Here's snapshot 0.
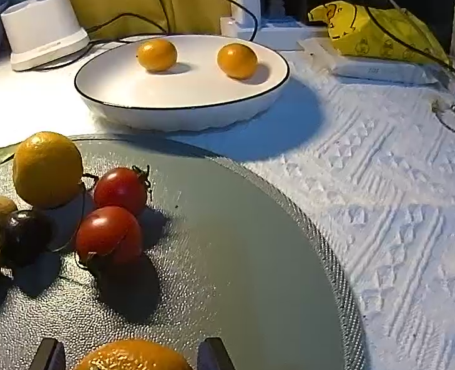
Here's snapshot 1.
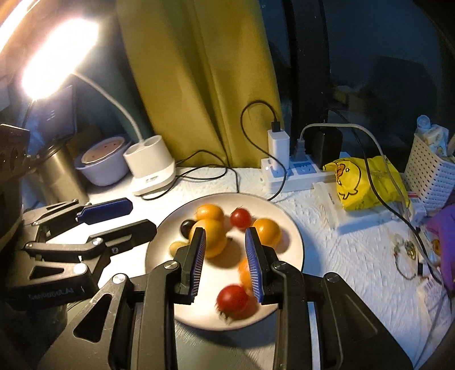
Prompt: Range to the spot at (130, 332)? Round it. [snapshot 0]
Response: approx. 15 cm

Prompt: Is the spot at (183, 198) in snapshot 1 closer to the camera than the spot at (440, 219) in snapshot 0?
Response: no

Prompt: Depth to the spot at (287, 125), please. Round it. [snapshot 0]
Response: approx. 29 cm

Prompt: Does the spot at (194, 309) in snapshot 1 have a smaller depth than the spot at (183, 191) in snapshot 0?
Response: yes

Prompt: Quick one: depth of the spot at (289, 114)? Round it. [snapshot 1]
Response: approx. 31 cm

